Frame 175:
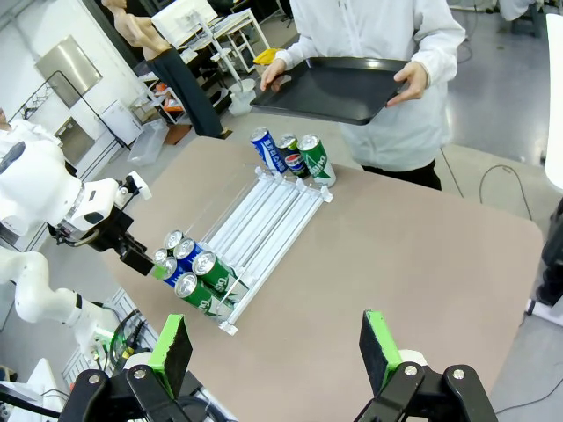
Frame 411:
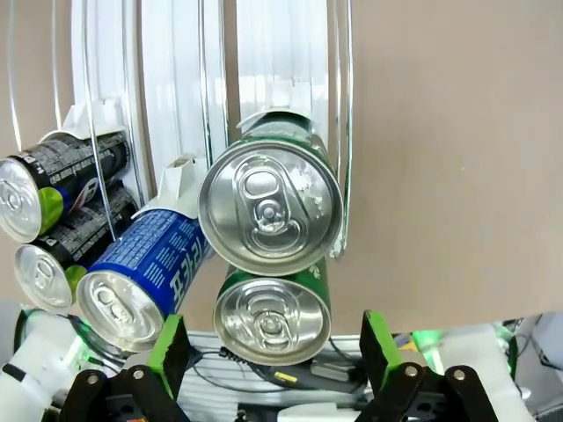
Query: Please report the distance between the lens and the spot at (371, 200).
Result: About 25.8cm
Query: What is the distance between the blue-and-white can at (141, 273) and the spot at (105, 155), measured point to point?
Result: About 11.6cm
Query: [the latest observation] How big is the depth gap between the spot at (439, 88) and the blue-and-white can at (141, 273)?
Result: About 8.0cm
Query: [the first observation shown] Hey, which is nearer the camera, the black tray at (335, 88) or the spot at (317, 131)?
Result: The black tray at (335, 88)
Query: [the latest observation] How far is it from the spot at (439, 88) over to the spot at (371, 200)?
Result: About 10.8cm
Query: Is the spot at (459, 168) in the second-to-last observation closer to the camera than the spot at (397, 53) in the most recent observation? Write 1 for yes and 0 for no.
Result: 0
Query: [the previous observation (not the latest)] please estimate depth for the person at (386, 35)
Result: About 58.8cm
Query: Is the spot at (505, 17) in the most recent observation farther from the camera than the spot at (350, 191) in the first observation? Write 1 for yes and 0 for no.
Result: 0
